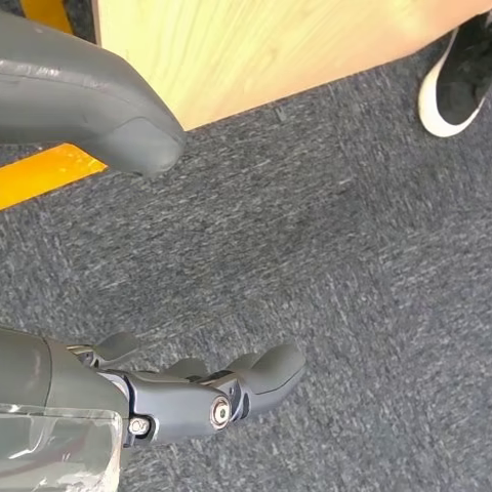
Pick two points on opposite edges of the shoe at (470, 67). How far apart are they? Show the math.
True span ≈ 9.2 cm
Endpoints: (446, 51), (491, 81)
Span in pixels = √((491 − 446)² + (81 − 51)²) = 54 px
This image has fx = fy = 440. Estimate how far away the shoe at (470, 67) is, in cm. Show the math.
Distance from the camera = focal length × true span ÷ span in pixels = 440 × 9.2 ÷ 54 = 75.0 cm
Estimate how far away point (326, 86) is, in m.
0.78
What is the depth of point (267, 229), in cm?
77.4
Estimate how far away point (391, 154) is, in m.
0.80
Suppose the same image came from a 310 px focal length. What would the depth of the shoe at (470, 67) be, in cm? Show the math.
Distance from the camera = focal length × true span ÷ span in pixels = 310 × 9.2 ÷ 54 = 52.8 cm
